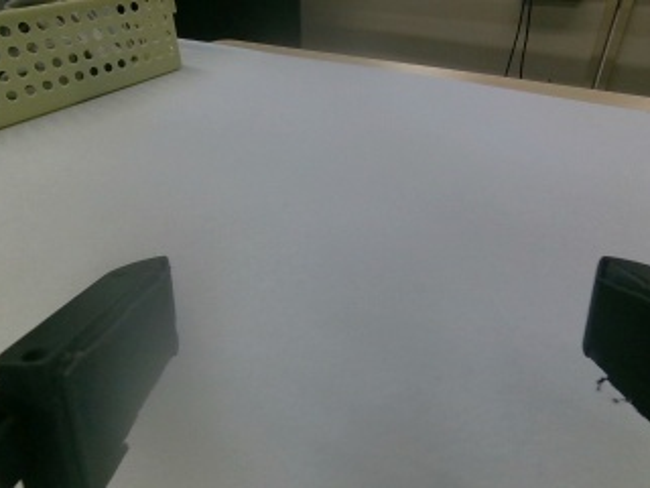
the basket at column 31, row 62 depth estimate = 368 mm
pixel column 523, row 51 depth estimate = 1293 mm
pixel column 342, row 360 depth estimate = 166 mm
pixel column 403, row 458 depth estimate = 135 mm
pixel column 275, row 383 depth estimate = 160 mm
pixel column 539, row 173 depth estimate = 261 mm
